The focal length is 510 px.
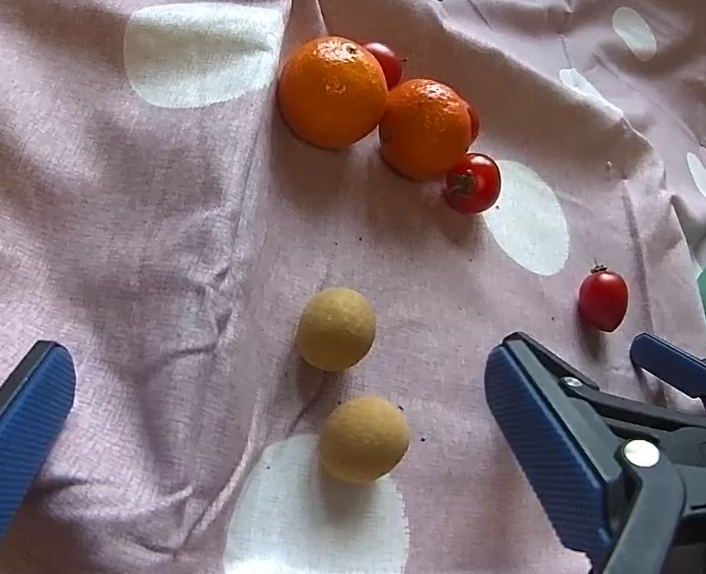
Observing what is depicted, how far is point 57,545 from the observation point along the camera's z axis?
88mm

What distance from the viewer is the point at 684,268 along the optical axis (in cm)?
26.5

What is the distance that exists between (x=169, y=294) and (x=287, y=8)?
0.447 feet

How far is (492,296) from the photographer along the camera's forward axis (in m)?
0.220

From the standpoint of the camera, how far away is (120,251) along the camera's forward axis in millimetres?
135

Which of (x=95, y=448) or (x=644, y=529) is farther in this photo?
(x=95, y=448)

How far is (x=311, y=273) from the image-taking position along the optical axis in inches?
7.10

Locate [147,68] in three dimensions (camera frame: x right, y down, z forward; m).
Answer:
(-0.074, -0.078, 0.161)

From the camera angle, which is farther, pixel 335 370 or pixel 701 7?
pixel 701 7

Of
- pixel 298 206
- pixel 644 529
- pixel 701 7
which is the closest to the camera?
pixel 644 529

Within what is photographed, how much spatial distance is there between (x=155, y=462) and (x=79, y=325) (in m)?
0.047

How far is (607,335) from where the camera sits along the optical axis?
0.246 m

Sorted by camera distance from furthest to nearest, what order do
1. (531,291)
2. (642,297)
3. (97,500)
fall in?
1. (642,297)
2. (531,291)
3. (97,500)

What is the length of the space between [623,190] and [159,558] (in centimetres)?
31.9

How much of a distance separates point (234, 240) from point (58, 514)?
8.8 centimetres

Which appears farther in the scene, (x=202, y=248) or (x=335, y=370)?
(x=335, y=370)

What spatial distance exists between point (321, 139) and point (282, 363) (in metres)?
0.089

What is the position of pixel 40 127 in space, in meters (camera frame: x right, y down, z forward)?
(-0.105, -0.051, 0.142)

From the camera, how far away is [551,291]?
9.44 inches

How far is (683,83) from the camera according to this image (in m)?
0.470

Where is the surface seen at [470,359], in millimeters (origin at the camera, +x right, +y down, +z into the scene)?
(47, 30, 199)

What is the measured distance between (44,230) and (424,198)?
0.156 m

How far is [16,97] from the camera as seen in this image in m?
0.139
